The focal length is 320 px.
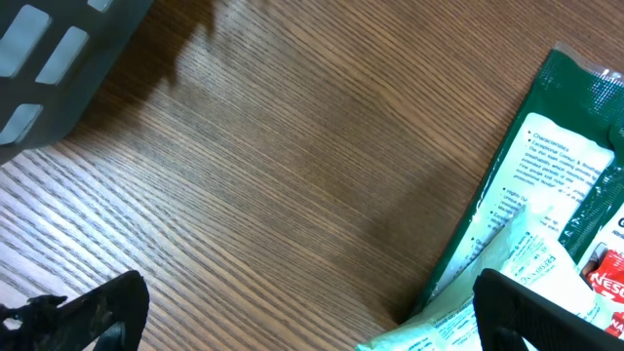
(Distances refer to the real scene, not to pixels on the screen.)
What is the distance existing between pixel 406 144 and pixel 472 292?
108 millimetres

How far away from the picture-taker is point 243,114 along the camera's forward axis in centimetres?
18.0

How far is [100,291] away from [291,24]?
15.6 centimetres

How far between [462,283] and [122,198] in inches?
7.95

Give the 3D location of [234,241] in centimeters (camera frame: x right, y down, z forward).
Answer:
(-4.7, 3.8, 18.7)

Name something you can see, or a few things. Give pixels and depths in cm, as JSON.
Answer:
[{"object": "pale sachet", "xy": [526, 263], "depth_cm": 15.3}, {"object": "green packet", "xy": [546, 175], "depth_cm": 17.6}]

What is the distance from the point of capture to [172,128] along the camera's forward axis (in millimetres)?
180

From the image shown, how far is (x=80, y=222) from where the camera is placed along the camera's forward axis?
184mm

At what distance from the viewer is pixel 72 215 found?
0.183 metres

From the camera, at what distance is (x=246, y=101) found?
18.0 cm

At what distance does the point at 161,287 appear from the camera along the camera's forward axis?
0.189 m

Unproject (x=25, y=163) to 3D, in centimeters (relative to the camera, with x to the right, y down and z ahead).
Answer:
(-16.5, -0.8, 18.0)

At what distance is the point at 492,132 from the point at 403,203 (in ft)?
0.220

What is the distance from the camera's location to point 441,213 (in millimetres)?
189

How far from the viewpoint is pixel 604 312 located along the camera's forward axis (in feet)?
0.520
